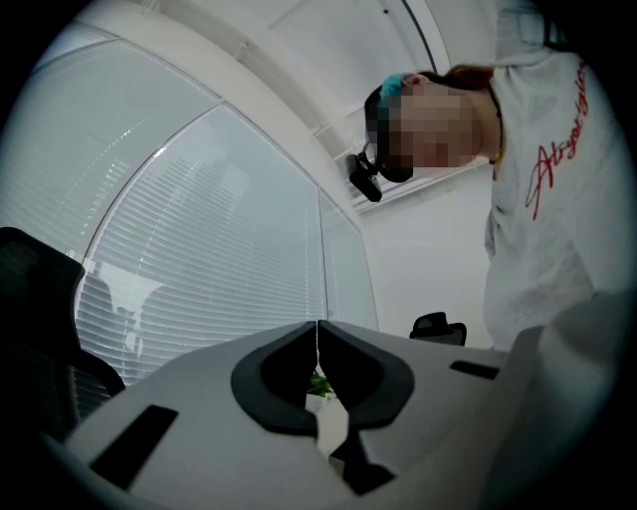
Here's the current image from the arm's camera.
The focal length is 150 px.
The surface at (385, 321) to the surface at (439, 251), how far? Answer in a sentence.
The direct distance between the surface at (385, 321) and the surface at (439, 251) works out to 1.16 m.

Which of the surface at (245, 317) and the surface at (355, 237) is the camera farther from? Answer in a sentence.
Of the surface at (245, 317) and the surface at (355, 237), the one sitting further away is the surface at (355, 237).

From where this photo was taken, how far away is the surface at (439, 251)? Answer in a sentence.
Looking through the camera, the surface at (439, 251) is about 1.66 m away.

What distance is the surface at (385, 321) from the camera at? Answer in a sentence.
The surface at (385, 321) sits 1.72 m from the camera.

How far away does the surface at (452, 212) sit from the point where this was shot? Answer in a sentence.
The estimated depth of the surface at (452, 212) from the camera is 1.69 m.

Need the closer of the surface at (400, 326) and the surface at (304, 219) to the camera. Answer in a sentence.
In this photo, of the surface at (400, 326) and the surface at (304, 219), the one closer to the camera is the surface at (304, 219).

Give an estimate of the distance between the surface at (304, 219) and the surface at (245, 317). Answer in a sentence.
A string stretched from the surface at (304, 219) to the surface at (245, 317) would measure 0.76 m.

